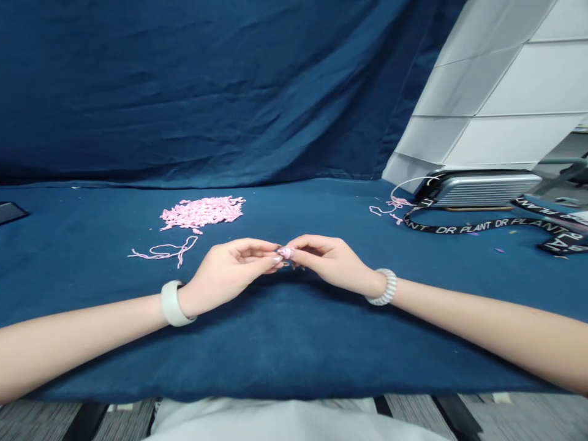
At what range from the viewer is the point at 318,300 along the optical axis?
0.272m

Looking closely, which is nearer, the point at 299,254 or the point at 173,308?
the point at 173,308

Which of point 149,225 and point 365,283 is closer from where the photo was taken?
point 365,283

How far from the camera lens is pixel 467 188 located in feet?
1.658

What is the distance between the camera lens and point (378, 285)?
9.22 inches

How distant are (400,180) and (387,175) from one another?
2.72 inches

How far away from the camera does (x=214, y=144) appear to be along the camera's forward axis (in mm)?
555

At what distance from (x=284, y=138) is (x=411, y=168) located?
1.306 ft

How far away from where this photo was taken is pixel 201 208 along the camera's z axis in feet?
1.488

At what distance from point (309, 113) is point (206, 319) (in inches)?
25.71

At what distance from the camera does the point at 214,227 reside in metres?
0.409

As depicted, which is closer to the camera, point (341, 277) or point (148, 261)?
point (341, 277)

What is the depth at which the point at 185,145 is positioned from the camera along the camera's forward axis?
0.539m

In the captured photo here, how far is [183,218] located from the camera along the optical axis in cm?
42.0

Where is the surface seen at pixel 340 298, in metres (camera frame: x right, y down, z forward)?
(0.061, 0.142, 0.281)

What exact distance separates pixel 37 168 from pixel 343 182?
1.128 m

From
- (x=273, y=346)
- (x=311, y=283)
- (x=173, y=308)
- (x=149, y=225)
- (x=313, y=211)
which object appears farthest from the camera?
(x=313, y=211)

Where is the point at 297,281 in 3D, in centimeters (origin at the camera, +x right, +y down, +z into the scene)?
(0.4, 12.1, 29.5)

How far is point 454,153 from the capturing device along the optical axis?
517mm

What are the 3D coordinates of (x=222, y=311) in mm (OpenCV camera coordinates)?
(-93, 156, 236)

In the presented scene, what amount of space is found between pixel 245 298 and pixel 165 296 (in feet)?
0.375

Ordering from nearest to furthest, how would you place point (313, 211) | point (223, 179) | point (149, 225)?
point (149, 225), point (313, 211), point (223, 179)

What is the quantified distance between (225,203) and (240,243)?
0.978 feet
